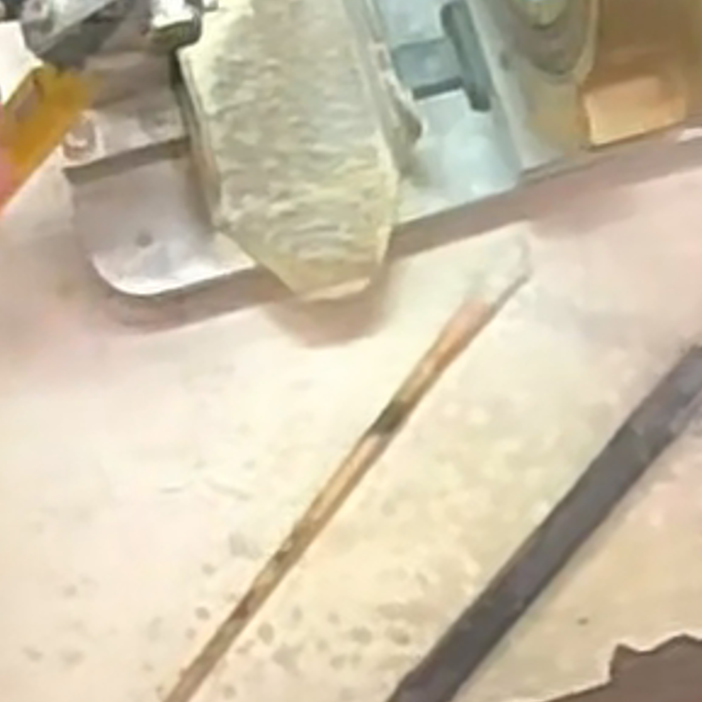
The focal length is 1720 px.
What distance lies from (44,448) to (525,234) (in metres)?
0.141

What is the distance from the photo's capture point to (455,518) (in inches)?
18.04

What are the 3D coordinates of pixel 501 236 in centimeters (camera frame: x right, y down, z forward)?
(4.1, -3.1, 46.8)

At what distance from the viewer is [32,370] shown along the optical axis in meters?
0.454

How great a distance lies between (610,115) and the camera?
33.6cm

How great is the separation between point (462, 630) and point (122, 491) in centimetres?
9.5

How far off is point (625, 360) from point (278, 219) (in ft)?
0.333

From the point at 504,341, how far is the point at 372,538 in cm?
6.3

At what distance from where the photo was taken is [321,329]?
45.9 centimetres

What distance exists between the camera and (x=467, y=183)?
45.7 cm

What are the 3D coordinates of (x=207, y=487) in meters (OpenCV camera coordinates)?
(-0.038, 0.036, 0.453)

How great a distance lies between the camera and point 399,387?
459 mm

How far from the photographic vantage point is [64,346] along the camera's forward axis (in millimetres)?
455

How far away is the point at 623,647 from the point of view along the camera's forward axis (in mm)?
455

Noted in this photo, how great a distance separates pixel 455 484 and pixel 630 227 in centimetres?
8.4

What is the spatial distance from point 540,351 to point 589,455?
0.030 meters

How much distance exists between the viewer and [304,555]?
45.4 cm

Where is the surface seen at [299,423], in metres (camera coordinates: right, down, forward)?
(-0.014, 0.019, 0.455)
